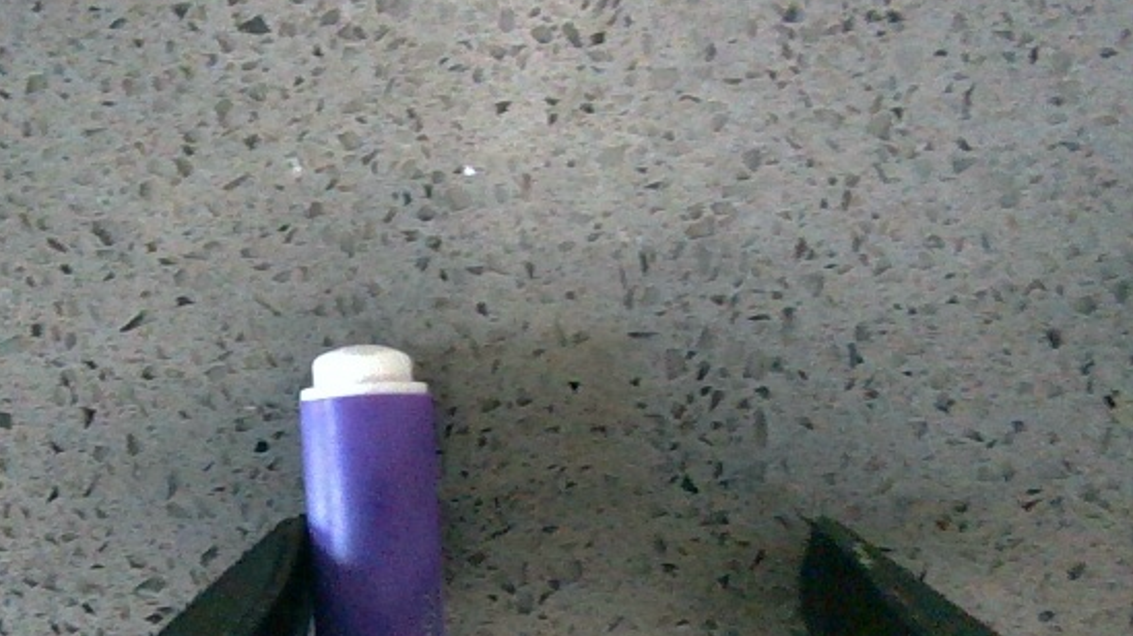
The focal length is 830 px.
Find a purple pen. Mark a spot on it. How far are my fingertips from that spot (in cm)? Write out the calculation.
Where the fingertips would meet: at (547, 553), depth ≈ 10.2 cm
Purple pen: at (366, 414), depth ≈ 9.1 cm
Ahead = object depth - fingertip depth = 9.1 - 10.2 = -1.1 cm
Right of the fingertips ≈ -2.1 cm
Down from the fingertips ≈ -1.8 cm
Distance = √(ahead² + right² + down²) = √((-1.1)² + (-2.1)² + (-1.8)²) = 3.0 cm
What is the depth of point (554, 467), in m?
0.10
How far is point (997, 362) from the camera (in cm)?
10.3
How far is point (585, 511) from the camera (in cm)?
10.3
